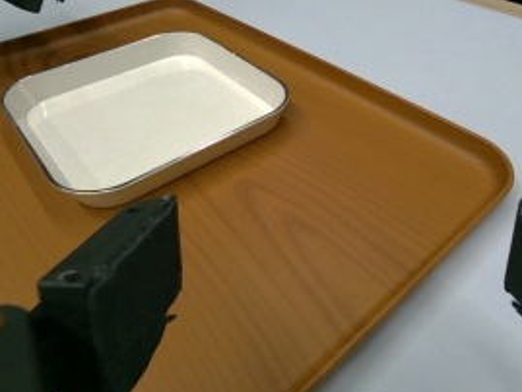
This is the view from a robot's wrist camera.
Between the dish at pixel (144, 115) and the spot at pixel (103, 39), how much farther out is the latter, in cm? 9.2
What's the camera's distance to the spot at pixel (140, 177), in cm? 23.5
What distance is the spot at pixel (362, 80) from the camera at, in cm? 29.7
